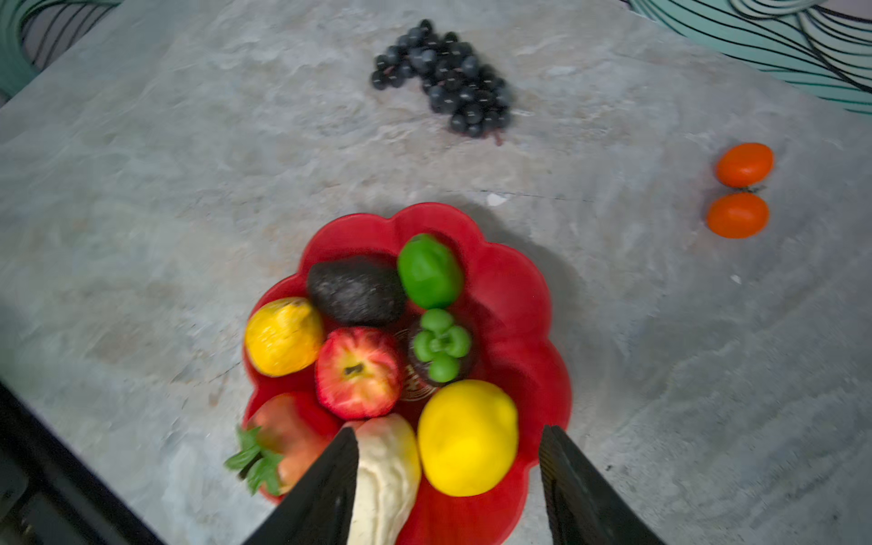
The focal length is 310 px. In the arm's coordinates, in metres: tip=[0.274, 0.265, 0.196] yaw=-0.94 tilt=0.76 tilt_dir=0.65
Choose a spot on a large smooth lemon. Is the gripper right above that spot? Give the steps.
Large smooth lemon: at (468, 424)
Spot straight below the gripper: (447, 400)
Gap right in the picture ~ 0.013 m
Gap up in the picture ~ -0.012 m
Picture right, in the arm's axes = (cos(yaw), sin(yaw)) = (cos(-0.94), sin(-0.94)) = (0.590, -0.808)
Picture up, in the arm's axes = (-sin(yaw), cos(yaw)) = (0.808, 0.590)
Move = gap right * picture right + gap up * picture up = 0.013 * (0.590, -0.808) + (-0.012) * (0.808, 0.590) = (-0.002, -0.018) m
New position = tip + move = (0.274, 0.265) + (-0.002, -0.018) = (0.272, 0.247) m
Distance to move = sqrt((-0.002)**2 + (-0.018)**2) = 0.018 m
Lined up (within 0.02 m)? 0.018 < 0.02, so yes
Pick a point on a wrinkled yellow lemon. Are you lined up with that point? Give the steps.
Wrinkled yellow lemon: at (286, 328)
Spot straight below the gripper: (447, 400)
Gap right in the picture ~ -0.112 m
Gap up in the picture ~ 0.046 m
Picture right, in the arm's axes = (cos(yaw), sin(yaw)) = (cos(-0.94), sin(-0.94)) = (0.590, -0.808)
Picture up, in the arm's axes = (-sin(yaw), cos(yaw)) = (0.808, 0.590)
Move = gap right * picture right + gap up * picture up = -0.112 * (0.590, -0.808) + 0.046 * (0.808, 0.590) = (-0.029, 0.118) m
New position = tip + move = (0.274, 0.265) + (-0.029, 0.118) = (0.245, 0.383) m
Distance to move = sqrt((-0.029)**2 + 0.118**2) = 0.122 m
Lined up (within 0.02 m)? 0.122 >= 0.02, so no
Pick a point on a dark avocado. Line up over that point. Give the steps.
Dark avocado: at (355, 288)
Spot straight below the gripper: (447, 400)
Gap right in the picture ~ -0.071 m
Gap up in the picture ~ 0.077 m
Picture right, in the arm's axes = (cos(yaw), sin(yaw)) = (cos(-0.94), sin(-0.94)) = (0.590, -0.808)
Picture up, in the arm's axes = (-sin(yaw), cos(yaw)) = (0.808, 0.590)
Move = gap right * picture right + gap up * picture up = -0.071 * (0.590, -0.808) + 0.077 * (0.808, 0.590) = (0.020, 0.103) m
New position = tip + move = (0.274, 0.265) + (0.020, 0.103) = (0.294, 0.368) m
Distance to move = sqrt(0.020**2 + 0.103**2) = 0.105 m
Lined up to begin with (within 0.02 m)? 0.105 >= 0.02, so no
